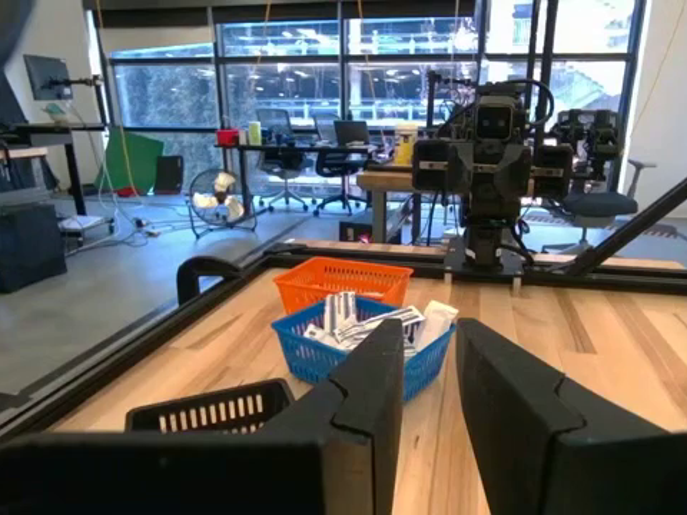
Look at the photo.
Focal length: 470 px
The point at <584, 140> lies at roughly 2024 mm from the camera.
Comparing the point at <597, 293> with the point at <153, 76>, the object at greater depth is the point at <153, 76>.
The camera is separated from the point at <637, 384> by 450 mm.
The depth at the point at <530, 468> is 63 mm.
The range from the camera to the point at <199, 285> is 771 mm.
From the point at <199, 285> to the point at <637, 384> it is 629 mm.
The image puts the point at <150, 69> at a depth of 4769 mm.
